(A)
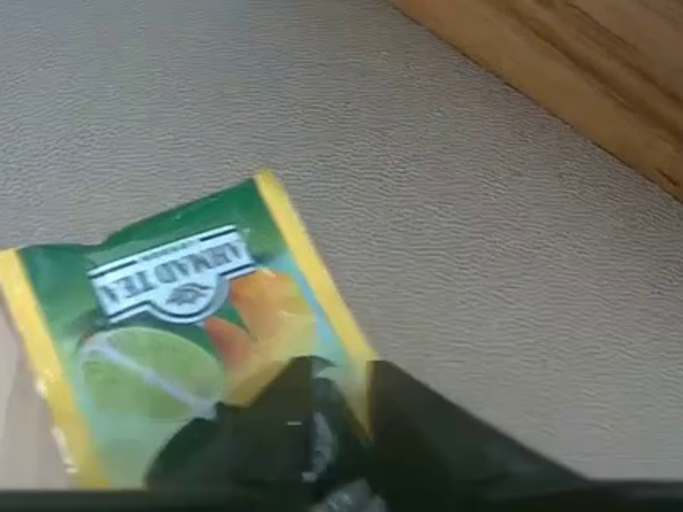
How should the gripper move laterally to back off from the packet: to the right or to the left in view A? Right
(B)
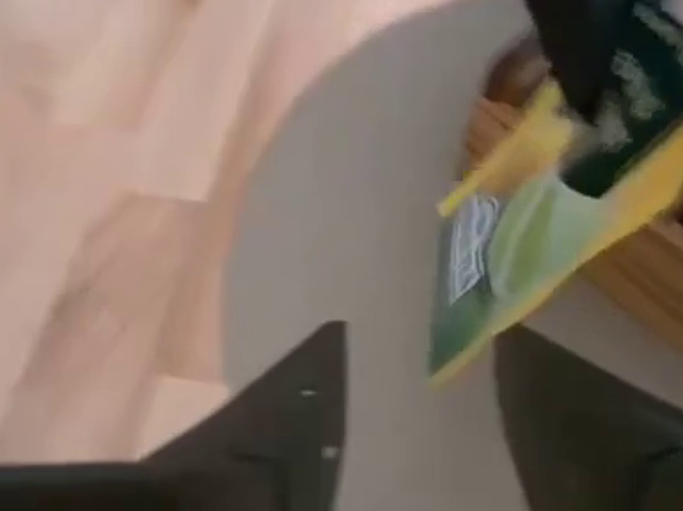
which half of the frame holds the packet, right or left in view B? Right
